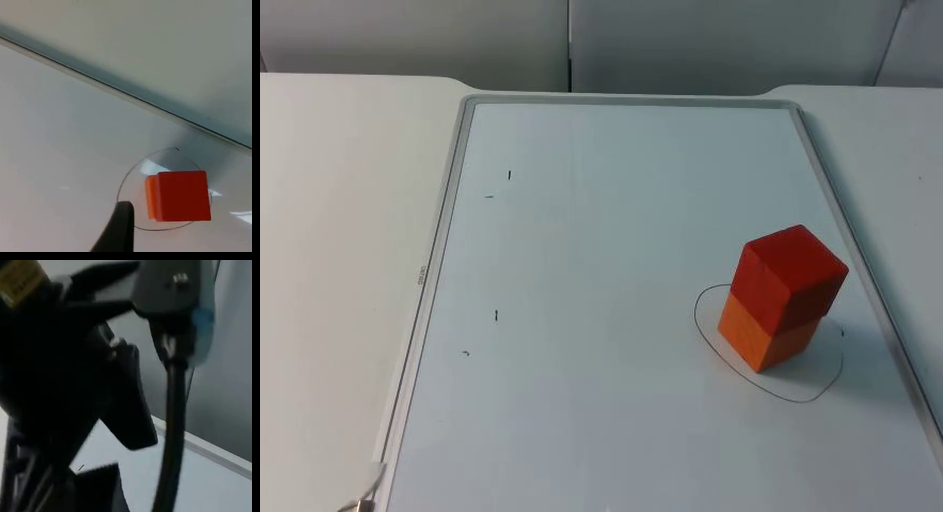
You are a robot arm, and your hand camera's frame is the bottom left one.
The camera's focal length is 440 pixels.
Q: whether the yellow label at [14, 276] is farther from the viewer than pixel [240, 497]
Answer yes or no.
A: No
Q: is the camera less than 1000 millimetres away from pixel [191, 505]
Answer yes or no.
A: Yes
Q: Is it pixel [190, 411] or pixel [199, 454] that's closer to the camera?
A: pixel [199, 454]
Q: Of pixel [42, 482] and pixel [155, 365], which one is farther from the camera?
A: pixel [155, 365]
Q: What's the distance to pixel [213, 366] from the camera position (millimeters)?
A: 763
